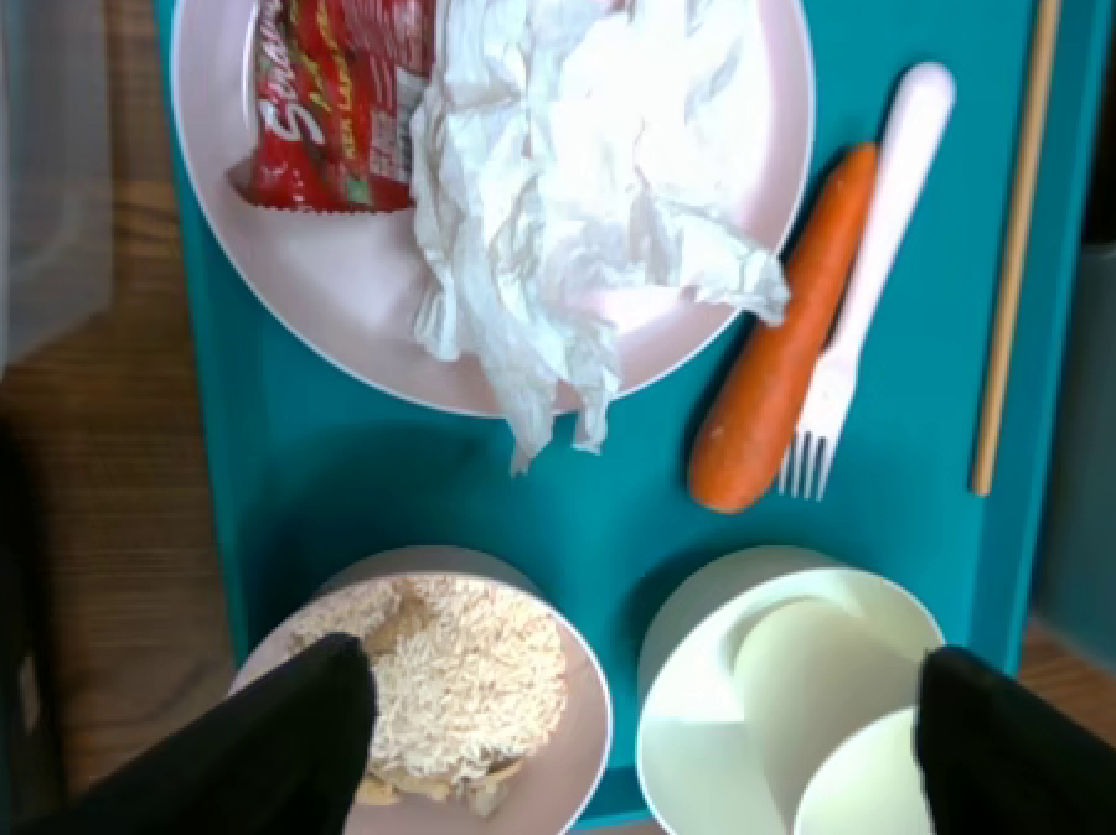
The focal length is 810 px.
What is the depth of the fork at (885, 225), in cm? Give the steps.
Physical span: about 16.0 cm
Edges: (802, 496), (935, 65)
Span in the image = sqrt((935 - 802)^2 + (496 - 65)^2) = 451 px
Depth = focal length * physical span / span in the image = 810 * 16.0 / 451 = 28.7 cm
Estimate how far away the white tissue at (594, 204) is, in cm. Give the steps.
Physical span: about 9.8 cm
Edges: (418, 208), (728, 202)
Span in the image = sqrt((728 - 418)^2 + (208 - 202)^2) = 310 px
Depth = focal length * physical span / span in the image = 810 * 9.8 / 310 = 25.6 cm
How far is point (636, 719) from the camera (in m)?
0.320
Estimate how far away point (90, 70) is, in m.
0.228
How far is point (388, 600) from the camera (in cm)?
27.1
